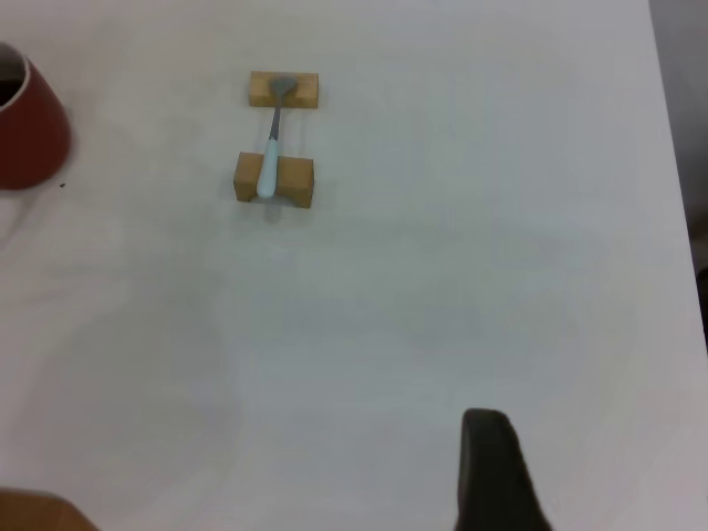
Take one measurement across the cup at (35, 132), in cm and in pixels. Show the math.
Real size ≈ 9.3 cm
Endpoints: (35, 68), (35, 185)
Size in the image = 185 - 68 = 117 px
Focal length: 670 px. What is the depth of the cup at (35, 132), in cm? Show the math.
Depth = focal length · real size / size in the image = 670 · 9.3 / 117 = 53.3 cm
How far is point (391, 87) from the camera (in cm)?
59.1
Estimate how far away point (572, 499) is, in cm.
43.8
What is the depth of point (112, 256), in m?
0.511
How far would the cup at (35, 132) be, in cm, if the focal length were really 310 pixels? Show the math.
Depth = focal length · real size / size in the image = 310 · 9.3 / 117 = 24.6 cm
